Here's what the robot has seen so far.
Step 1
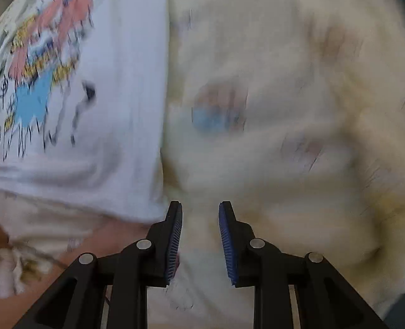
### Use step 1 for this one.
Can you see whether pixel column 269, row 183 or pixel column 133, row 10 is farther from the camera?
pixel column 133, row 10

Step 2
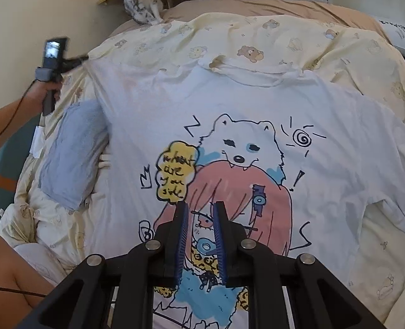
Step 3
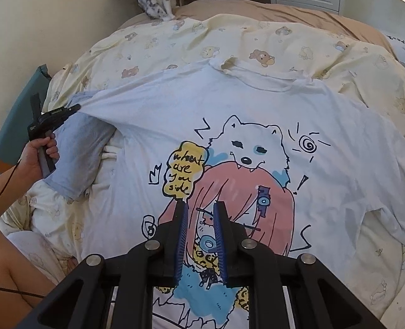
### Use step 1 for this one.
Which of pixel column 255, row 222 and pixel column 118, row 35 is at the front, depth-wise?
pixel column 255, row 222

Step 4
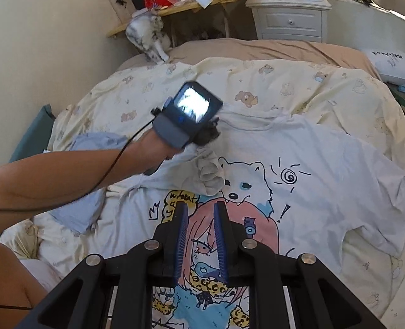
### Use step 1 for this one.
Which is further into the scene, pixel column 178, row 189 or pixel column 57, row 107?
pixel column 57, row 107

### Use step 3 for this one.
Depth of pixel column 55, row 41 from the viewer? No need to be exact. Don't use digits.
six hundred thirteen millimetres

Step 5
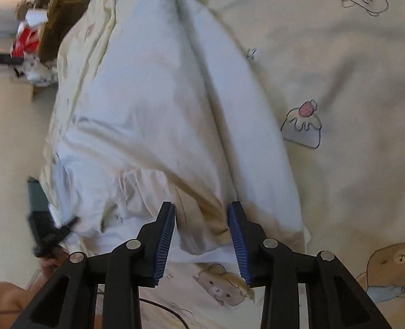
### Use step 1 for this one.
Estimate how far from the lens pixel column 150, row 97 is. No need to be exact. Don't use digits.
one hundred fifty-six millimetres

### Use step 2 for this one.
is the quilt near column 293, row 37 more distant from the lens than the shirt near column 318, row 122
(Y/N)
Y

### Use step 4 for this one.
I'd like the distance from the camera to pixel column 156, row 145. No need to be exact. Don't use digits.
three hundred seventy-seven millimetres

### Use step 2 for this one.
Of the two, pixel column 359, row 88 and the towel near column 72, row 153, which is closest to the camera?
pixel column 359, row 88

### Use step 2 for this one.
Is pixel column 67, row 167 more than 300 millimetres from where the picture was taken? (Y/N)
Y

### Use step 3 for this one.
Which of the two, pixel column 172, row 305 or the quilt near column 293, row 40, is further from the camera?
the quilt near column 293, row 40

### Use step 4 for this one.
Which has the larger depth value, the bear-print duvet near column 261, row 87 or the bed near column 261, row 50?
the bed

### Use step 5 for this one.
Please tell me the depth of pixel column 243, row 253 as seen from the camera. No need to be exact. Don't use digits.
eighty-four millimetres

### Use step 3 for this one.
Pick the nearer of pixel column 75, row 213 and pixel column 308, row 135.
pixel column 308, row 135

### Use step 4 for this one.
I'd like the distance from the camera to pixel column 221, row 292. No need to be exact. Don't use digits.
three hundred thirty-four millimetres

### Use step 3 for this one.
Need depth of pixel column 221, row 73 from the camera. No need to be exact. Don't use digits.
four hundred fifty-four millimetres

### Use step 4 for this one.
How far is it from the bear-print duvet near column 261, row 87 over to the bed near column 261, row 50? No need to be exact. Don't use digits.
two hundred seventy-four millimetres

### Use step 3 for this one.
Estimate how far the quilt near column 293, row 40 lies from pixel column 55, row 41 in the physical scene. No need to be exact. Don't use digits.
one thousand fifty millimetres

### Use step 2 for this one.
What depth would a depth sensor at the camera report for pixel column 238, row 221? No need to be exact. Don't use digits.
three hundred twenty-nine millimetres

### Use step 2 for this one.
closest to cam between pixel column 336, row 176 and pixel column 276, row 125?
pixel column 336, row 176

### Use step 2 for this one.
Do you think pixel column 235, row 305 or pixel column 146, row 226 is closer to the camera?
pixel column 235, row 305

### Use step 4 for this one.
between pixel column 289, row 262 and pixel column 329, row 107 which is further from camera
pixel column 329, row 107

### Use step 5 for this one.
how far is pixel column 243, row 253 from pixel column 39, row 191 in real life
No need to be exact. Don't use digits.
one thousand two hundred forty-seven millimetres

